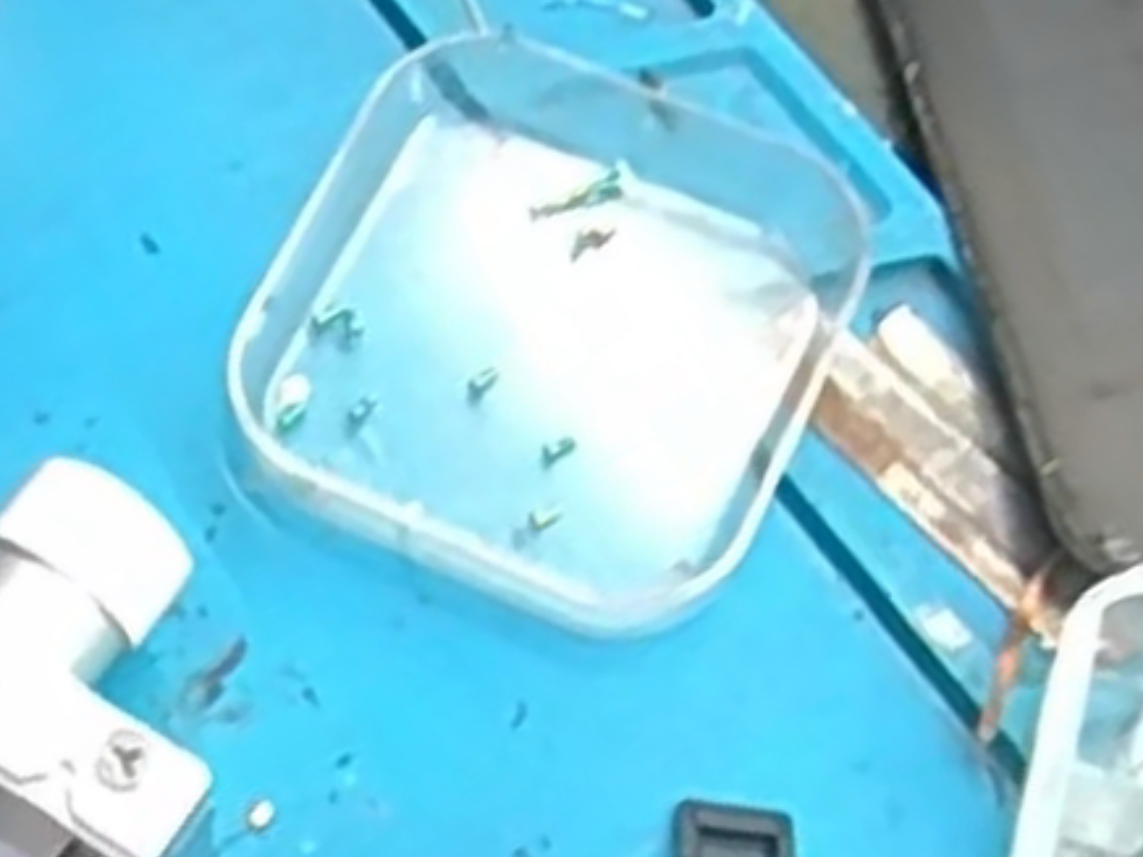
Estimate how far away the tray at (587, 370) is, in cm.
24.0
